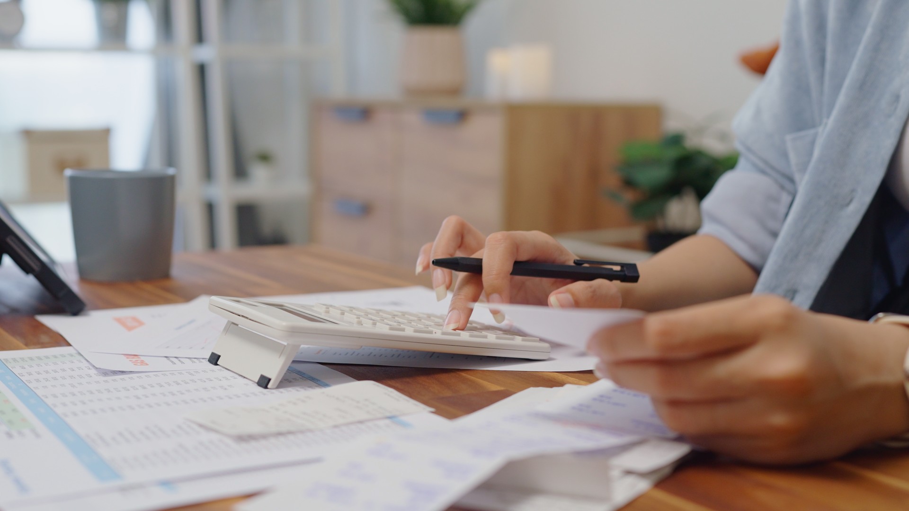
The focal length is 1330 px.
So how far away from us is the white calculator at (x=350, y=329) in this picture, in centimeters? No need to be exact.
76 centimeters

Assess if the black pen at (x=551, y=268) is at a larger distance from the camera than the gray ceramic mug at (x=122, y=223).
no

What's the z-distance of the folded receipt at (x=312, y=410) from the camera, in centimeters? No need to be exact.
69 centimeters

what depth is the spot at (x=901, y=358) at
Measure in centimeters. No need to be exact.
67 centimeters

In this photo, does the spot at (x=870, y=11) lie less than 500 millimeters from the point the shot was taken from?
no

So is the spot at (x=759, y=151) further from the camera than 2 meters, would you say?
no

